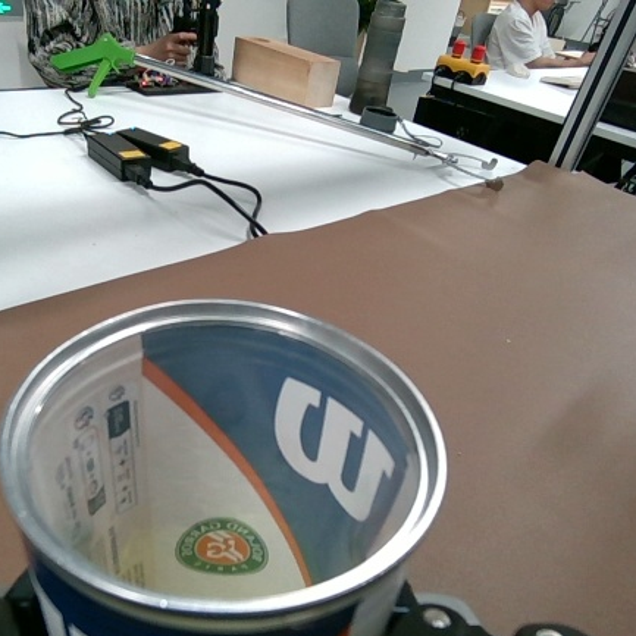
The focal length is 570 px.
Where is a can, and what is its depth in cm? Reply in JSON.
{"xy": [221, 470], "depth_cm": 16.1}
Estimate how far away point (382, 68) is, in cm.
113.1
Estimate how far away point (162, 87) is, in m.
1.118
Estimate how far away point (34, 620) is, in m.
0.110
